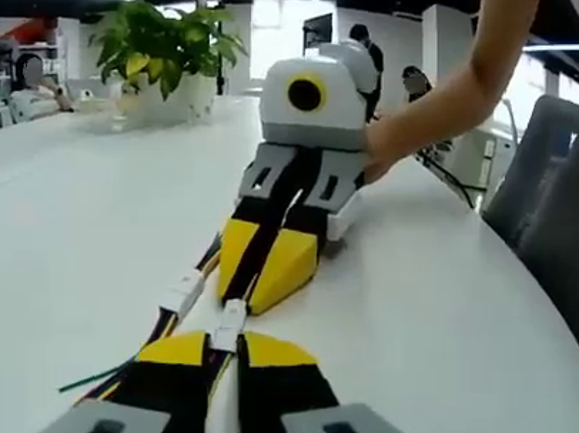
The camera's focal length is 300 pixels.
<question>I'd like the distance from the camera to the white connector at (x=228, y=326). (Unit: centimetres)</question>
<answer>13.2</answer>
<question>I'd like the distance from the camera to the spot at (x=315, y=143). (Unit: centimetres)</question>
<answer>21.7</answer>
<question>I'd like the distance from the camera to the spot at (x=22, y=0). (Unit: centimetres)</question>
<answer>254.6</answer>
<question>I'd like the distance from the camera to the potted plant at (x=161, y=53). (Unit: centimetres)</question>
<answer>53.0</answer>
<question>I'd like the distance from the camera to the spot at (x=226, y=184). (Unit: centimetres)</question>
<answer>31.9</answer>
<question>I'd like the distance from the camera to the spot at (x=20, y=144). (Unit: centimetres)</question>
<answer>42.3</answer>
